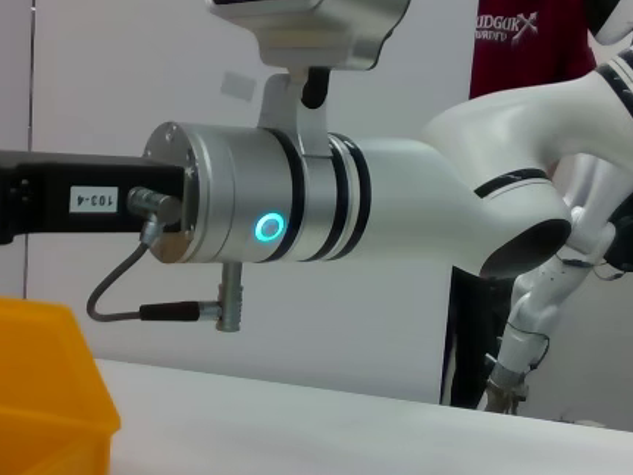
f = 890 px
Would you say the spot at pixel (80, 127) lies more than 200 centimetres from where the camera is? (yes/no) no
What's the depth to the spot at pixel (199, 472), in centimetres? 58.4
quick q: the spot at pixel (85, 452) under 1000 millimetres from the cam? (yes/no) yes
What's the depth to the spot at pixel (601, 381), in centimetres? 257.1
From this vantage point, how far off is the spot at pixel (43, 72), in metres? 0.828
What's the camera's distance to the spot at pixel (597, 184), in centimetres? 185.0
